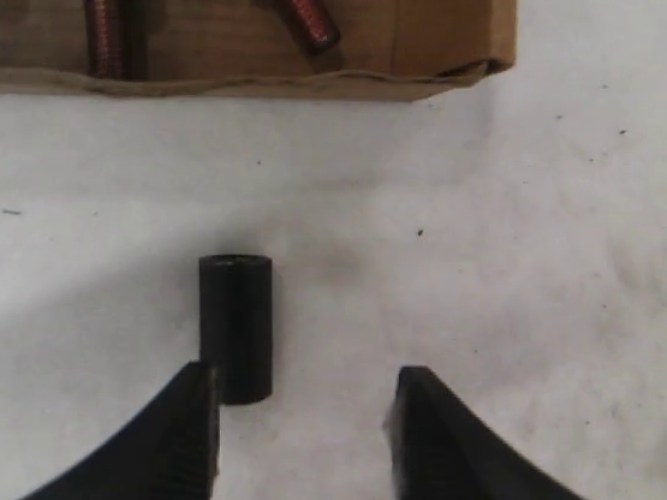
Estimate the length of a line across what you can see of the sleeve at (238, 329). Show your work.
Actual size ≈ 1.7 cm
Endpoints: (200, 329), (272, 329)
Apparent size = 272 − 200 = 72 px
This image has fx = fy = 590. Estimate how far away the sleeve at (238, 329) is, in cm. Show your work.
Depth = focal length × actual size ÷ apparent size = 590 × 1.7 ÷ 72 = 13.9 cm
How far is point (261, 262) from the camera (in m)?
0.14
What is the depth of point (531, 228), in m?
0.17
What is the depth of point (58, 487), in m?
0.07
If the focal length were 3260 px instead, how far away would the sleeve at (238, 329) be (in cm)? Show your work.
Depth = focal length × actual size ÷ apparent size = 3260 × 1.7 ÷ 72 = 77.0 cm
